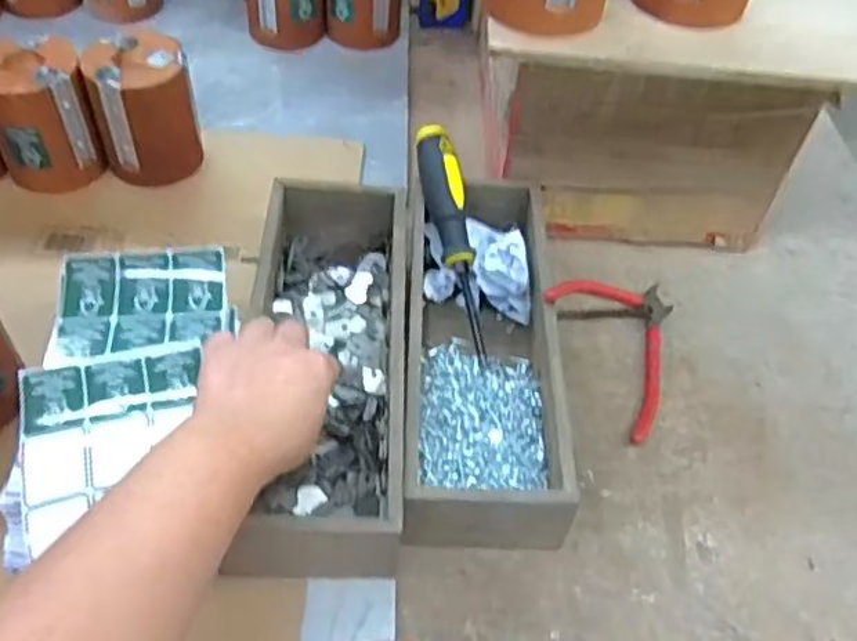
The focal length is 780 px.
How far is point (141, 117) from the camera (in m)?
0.609
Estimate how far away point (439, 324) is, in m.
0.507
